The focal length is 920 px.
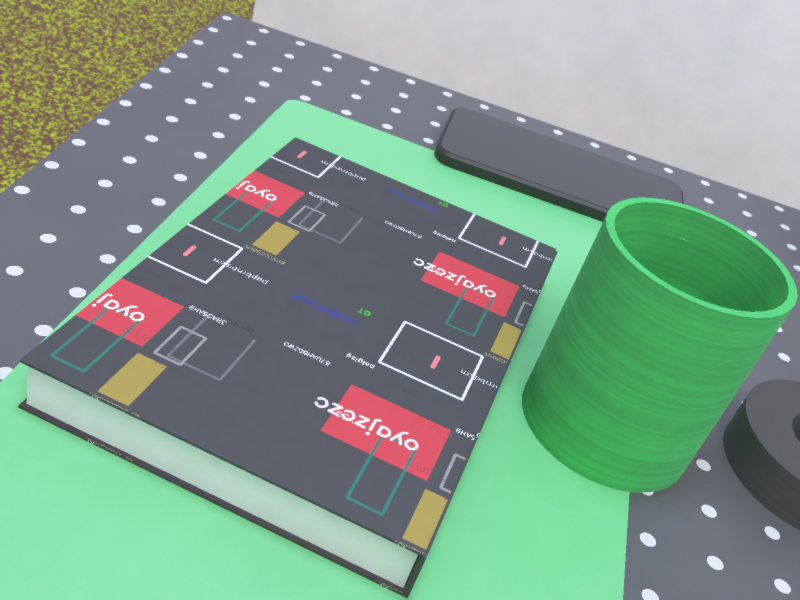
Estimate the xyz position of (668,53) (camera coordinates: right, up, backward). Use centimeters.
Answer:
(19.2, 17.6, -65.5)

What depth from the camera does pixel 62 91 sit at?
204.8cm

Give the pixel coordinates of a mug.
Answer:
[653,343]

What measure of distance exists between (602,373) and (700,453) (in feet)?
0.259

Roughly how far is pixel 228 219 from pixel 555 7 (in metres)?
0.384

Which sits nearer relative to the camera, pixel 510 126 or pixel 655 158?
pixel 510 126

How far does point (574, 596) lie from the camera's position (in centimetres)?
28.6

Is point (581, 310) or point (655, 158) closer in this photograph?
point (581, 310)

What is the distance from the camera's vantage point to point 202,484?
0.277 meters

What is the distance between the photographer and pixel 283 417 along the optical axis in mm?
284

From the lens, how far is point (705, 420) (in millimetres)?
315

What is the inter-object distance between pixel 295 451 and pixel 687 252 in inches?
6.60

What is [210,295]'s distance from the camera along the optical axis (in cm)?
32.2

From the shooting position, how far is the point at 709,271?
1.125ft

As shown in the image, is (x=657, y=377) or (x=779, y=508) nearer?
(x=657, y=377)

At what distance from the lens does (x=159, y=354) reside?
29.2 centimetres

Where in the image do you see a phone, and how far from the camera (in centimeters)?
(544,166), 50.9 centimeters

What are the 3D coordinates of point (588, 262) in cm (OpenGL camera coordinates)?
(6.5, 1.3, -31.6)

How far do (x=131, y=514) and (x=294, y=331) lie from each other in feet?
0.277
